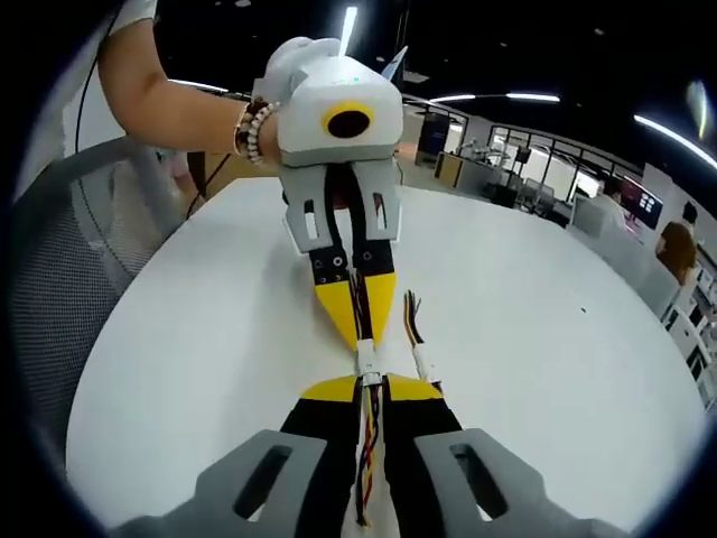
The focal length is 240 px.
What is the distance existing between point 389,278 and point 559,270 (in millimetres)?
410

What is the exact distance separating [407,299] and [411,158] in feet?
19.260

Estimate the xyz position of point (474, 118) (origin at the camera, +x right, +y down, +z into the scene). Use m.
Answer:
(2.784, -4.004, 4.710)

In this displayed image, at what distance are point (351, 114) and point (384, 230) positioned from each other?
0.077 meters

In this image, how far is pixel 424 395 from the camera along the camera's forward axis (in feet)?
0.274

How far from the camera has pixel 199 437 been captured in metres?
0.082

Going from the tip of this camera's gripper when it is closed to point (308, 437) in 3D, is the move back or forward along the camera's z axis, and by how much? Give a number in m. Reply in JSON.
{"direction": "back", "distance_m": 0.072}

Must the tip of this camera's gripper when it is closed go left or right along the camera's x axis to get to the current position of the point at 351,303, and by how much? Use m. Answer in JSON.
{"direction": "left", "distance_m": 0.021}

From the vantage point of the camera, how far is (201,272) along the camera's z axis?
0.196 m

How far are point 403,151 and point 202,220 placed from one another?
19.080 feet

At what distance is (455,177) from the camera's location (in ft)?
14.548

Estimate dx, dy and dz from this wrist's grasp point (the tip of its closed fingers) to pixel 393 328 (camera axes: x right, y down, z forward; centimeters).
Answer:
(1.0, -1.1, 5.5)

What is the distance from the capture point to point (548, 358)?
16.8cm

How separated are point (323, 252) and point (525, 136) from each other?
21.958 ft

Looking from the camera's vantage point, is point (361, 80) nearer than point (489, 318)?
Yes

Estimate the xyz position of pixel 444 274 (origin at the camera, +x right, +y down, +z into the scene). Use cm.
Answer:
(8.9, 0.1, 26.3)

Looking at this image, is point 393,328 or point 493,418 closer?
point 493,418

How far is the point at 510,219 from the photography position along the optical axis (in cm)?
57.5

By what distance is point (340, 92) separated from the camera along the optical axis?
0.298 ft

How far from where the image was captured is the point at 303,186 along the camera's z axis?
0.145 m

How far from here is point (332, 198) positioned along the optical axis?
16.9 centimetres

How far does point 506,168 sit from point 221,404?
597.5 centimetres

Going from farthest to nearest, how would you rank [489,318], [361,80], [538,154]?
[538,154] > [489,318] > [361,80]

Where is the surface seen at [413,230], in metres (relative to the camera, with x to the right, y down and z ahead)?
(0.073, -0.066, 0.356)

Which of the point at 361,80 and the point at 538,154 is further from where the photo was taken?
the point at 538,154

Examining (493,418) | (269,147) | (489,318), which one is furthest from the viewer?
(489,318)

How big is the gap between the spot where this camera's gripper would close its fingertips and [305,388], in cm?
5.1
